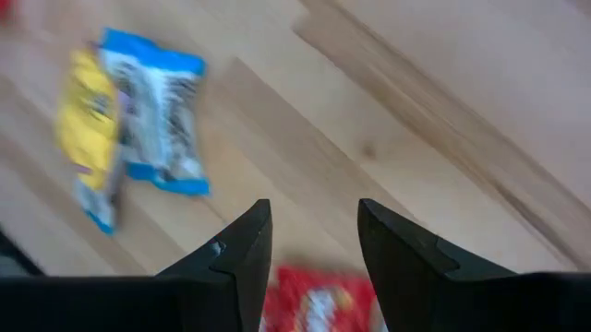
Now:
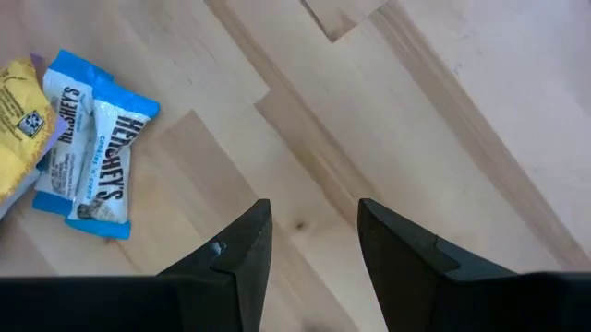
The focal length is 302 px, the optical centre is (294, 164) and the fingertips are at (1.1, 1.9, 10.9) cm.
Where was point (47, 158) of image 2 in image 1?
[123, 132]
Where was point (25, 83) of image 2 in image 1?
[88, 69]
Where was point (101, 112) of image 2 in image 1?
[153, 80]
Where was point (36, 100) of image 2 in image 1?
[99, 81]
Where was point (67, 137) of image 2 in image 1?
[132, 109]
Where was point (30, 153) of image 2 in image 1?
[111, 131]
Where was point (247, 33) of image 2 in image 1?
out of view
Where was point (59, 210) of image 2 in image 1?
[148, 177]
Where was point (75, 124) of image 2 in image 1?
[135, 95]
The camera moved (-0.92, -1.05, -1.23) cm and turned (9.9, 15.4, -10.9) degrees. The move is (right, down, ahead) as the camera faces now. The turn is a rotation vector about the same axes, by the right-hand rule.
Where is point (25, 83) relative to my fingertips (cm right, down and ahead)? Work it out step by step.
In image 1: (88, 69)
Lens distortion: small
With the camera's turn undone = (88, 69) rotated by (-9.9, -15.4, 10.9) degrees = (-19, 55)
Disparity in x = -19 - 25 = -44 px
Pixels from centre = -19 - 294 = -313 px
Depth = (focal length · move right - pixels from centre · move ahead) / disparity = (302 · (-0.92) - (-313) · (-1.23)) / (-44) = (-277.84 - 384.99) / (-44) = -662.83 / (-44) = 15.1 cm
Right of the camera ≈ -13.7 cm
Down from the camera ≈ -4.1 cm
From the fingertips = (right, down, depth) - fingertips = (-13.7, -4.1, 15.1) - (1.1, 1.9, 10.9) = (-14.8, -6.0, 4.2) cm
Is that point where the fingertips would close? no
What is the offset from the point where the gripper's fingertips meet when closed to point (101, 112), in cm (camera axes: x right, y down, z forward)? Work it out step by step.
In image 1: (153, 80)
Lens distortion: small
With the camera's turn undone = (153, 80) rotated by (-9.9, -15.4, 10.9) degrees = (64, 88)
Disparity in x = 64 - 101 = -37 px
Pixels from centre = 64 - 294 = -230 px
Depth = (focal length · move right - pixels from centre · move ahead) / disparity = (302 · (-0.92) - (-230) · (-1.23)) / (-37) = (-277.84 - 282.9) / (-37) = -560.74 / (-37) = 15.2 cm
Right of the camera ≈ -9.9 cm
Down from the camera ≈ -2.6 cm
From the fingertips = (right, down, depth) - fingertips = (-9.9, -2.6, 15.2) - (1.1, 1.9, 10.9) = (-11.0, -4.5, 4.3) cm
Is that point where the fingertips would close? no
